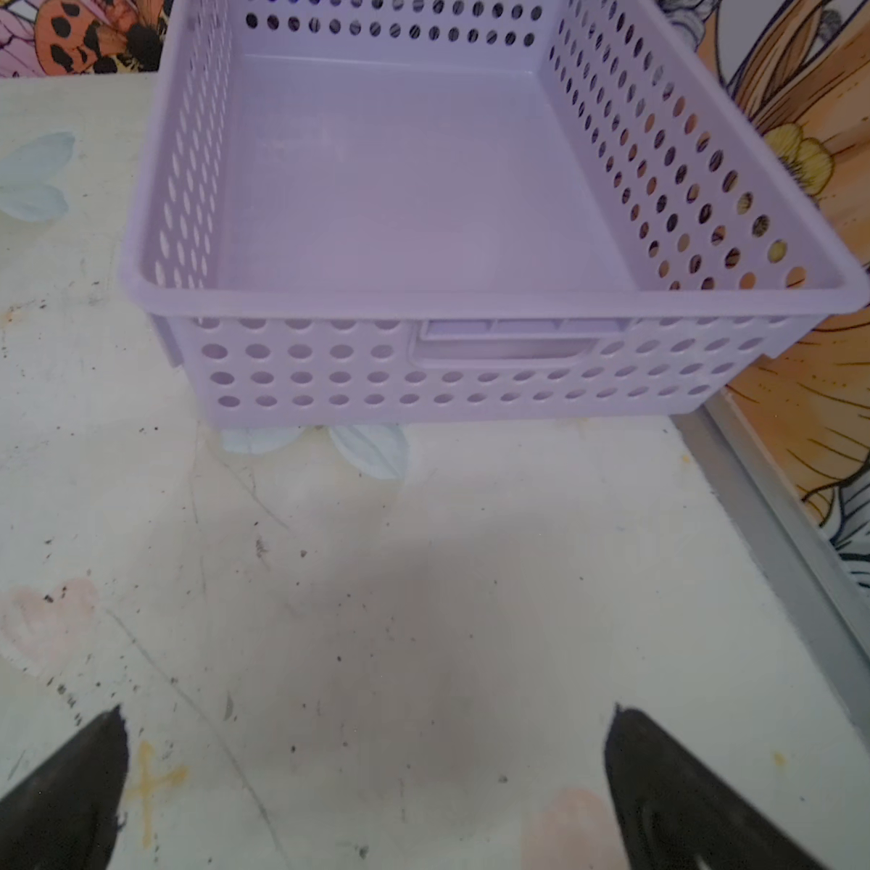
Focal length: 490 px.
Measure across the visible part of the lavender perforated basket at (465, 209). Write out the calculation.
True size ≈ 25.0 cm
Opposite edges: (131, 213), (818, 213)
Size in the image = 818 - 131 = 687 px
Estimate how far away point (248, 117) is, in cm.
31.9
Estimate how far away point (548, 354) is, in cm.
19.3
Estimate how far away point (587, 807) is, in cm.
16.2
